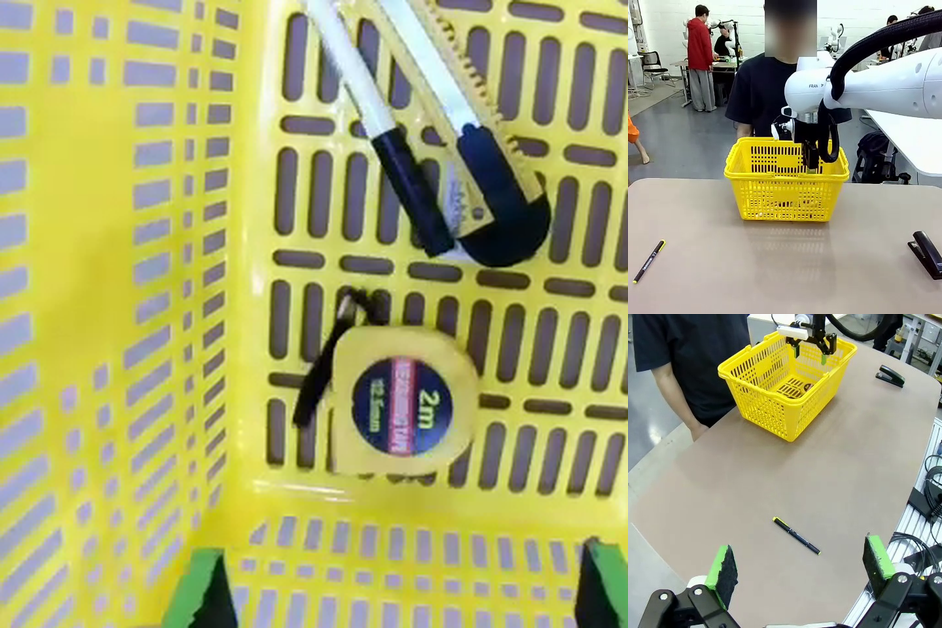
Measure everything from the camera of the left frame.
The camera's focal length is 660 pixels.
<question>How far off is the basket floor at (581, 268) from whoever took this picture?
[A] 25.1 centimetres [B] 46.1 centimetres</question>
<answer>[A]</answer>
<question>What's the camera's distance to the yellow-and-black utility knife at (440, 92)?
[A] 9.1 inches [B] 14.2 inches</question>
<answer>[A]</answer>
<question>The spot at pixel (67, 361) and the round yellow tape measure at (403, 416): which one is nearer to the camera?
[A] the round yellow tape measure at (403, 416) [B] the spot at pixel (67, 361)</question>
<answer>[B]</answer>
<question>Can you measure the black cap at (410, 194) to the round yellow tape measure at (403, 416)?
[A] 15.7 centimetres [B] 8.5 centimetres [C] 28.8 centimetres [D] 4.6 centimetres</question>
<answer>[B]</answer>
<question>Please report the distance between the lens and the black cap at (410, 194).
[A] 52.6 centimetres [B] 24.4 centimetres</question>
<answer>[B]</answer>
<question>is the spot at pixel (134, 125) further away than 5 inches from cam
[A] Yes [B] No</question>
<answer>[A]</answer>
